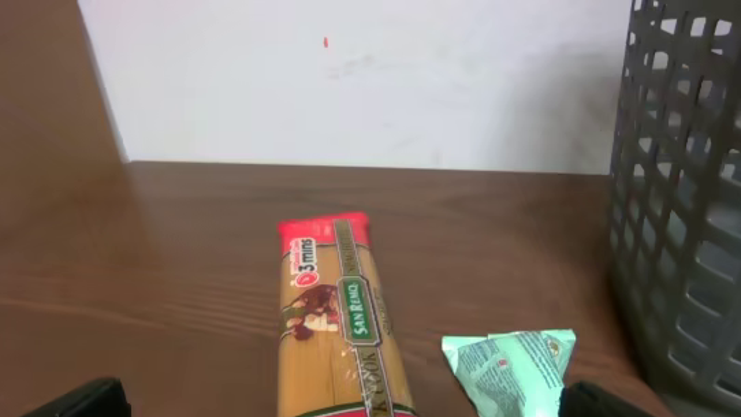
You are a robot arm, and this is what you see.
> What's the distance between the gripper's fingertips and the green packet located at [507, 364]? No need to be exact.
196 mm.
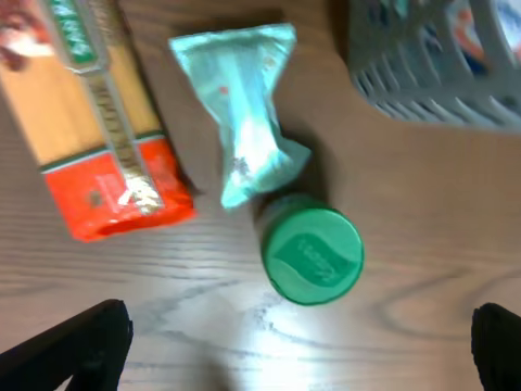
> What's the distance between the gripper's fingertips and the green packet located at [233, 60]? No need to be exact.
194 mm.
